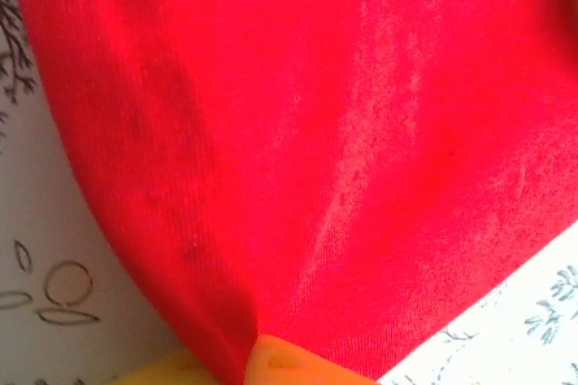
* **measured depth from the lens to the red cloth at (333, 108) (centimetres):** 10.7
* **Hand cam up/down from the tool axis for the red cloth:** up
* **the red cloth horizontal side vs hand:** right
